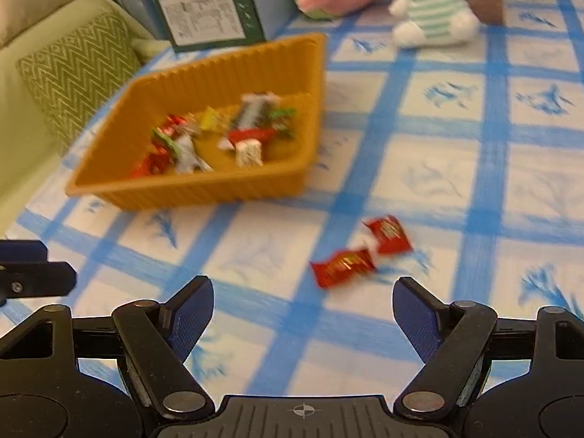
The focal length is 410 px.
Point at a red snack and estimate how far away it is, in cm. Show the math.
Location: (390, 236)
Opposite edges: (379, 218), (396, 253)
Apparent size = √((396 − 379)² + (253 − 218)²) = 39 px
Real size ≈ 3.0 cm
Distance from the camera = focal length × real size / apparent size = 410 × 3.0 / 39 = 31.5 cm
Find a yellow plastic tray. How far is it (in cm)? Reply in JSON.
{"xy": [287, 69], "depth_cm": 46.4}
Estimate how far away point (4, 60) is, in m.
1.066
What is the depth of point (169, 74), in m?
0.492
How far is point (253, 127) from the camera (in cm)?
42.4
